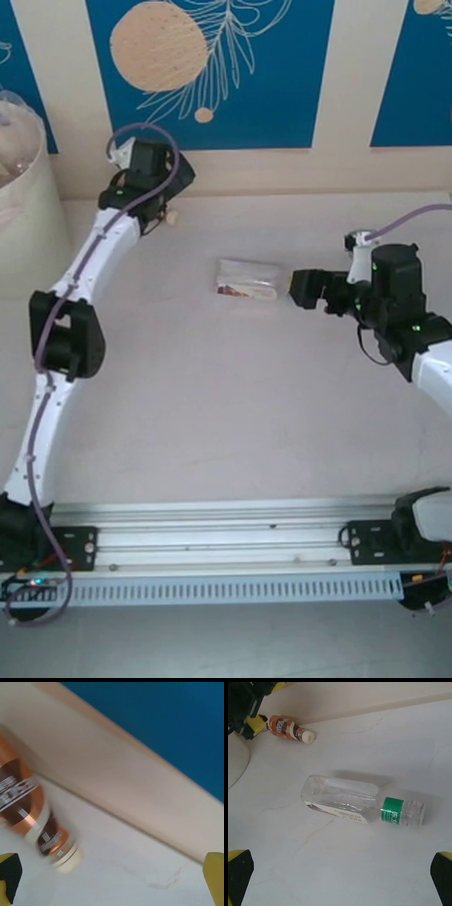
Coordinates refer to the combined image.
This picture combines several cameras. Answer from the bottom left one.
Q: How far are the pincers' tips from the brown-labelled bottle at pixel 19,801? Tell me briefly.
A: Measured from the fingertips, the brown-labelled bottle at pixel 19,801 is 4.3 in away.
